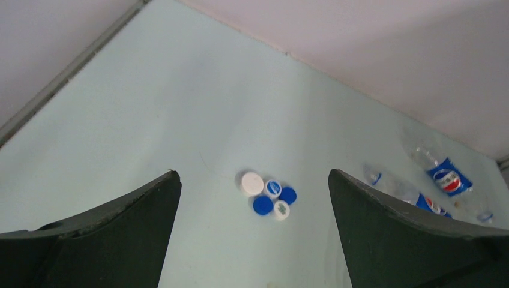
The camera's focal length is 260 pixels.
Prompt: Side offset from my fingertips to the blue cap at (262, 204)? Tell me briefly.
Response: Best guess: 0.5 in right.

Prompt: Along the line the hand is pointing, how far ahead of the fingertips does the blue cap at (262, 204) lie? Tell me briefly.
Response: Roughly 4.2 in.

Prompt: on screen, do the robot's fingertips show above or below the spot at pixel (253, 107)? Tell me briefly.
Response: The robot's fingertips appear below the spot at pixel (253, 107) in the image.

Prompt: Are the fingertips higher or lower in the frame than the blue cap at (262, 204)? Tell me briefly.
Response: In the frame, the fingertips appear higher than the blue cap at (262, 204).

